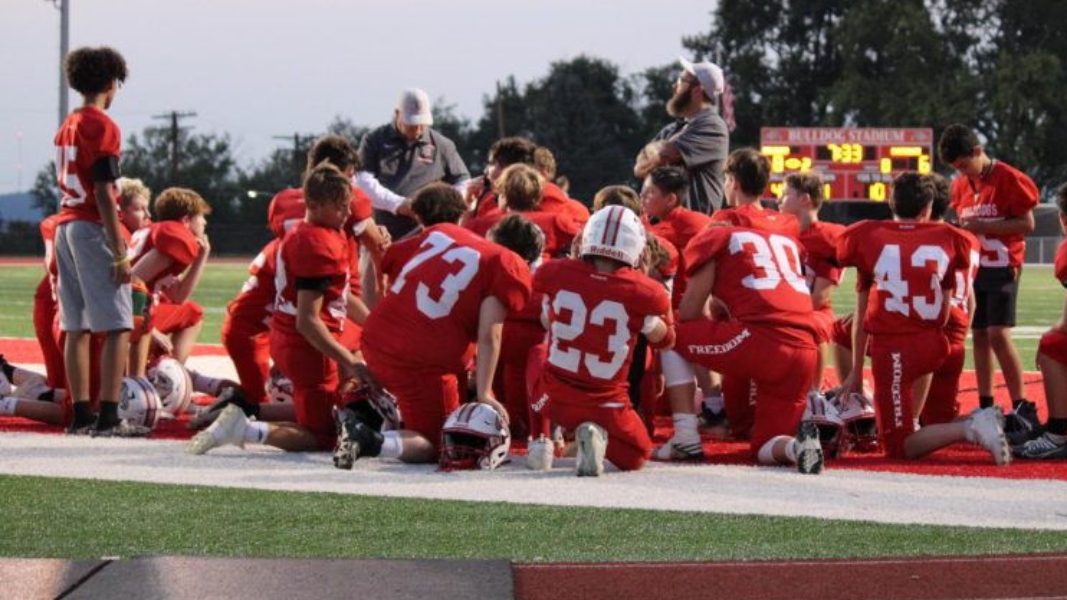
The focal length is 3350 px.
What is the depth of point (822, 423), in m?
15.680
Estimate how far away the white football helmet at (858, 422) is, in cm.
1621.9
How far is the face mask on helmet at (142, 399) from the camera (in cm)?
1662.5
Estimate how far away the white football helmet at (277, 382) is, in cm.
1798.4
